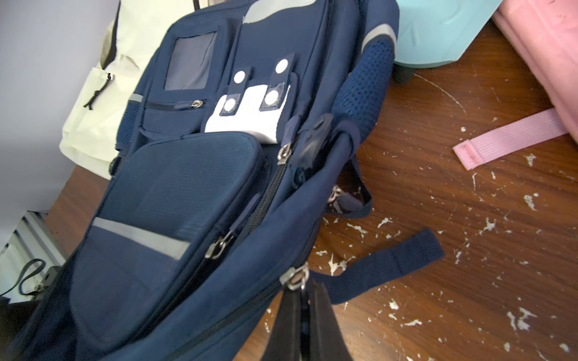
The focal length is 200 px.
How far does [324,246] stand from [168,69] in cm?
28.7

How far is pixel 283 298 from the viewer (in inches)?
3.40

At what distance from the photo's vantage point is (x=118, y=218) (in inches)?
6.97

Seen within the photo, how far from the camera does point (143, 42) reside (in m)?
0.426

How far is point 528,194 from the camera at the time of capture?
19.0 centimetres

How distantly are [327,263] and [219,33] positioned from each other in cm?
27.3

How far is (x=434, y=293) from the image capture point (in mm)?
193

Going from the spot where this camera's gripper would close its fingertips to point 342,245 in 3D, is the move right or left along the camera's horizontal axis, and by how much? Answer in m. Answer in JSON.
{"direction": "right", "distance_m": 0.060}

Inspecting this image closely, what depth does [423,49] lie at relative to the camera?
0.212 m

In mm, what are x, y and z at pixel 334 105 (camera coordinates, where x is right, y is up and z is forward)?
(28, 43, 126)

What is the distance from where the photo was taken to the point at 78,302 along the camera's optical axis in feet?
0.480

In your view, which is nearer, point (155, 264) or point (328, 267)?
point (155, 264)

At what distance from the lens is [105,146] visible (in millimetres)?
402

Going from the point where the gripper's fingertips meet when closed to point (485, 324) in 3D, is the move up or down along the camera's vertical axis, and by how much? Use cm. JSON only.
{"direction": "down", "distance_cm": 6.5}

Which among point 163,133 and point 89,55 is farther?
point 89,55

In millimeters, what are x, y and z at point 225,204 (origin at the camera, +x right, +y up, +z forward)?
(-40, -14, 129)

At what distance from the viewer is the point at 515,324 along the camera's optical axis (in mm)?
168

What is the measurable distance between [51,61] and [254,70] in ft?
1.817

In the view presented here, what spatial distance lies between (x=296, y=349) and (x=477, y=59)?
0.334 metres

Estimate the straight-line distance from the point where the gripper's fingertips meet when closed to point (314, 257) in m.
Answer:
0.151

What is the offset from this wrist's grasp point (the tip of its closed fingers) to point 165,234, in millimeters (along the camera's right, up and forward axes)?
(-85, 16, 41)

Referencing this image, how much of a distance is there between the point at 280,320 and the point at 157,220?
0.392 ft

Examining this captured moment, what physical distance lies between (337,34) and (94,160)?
0.512 metres

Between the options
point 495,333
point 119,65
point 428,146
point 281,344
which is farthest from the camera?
point 119,65

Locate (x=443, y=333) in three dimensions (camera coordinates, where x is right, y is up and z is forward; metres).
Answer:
(0.137, -0.128, 0.180)

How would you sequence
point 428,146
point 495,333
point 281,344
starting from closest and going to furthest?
point 281,344 → point 495,333 → point 428,146

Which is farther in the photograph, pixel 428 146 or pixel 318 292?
pixel 428 146
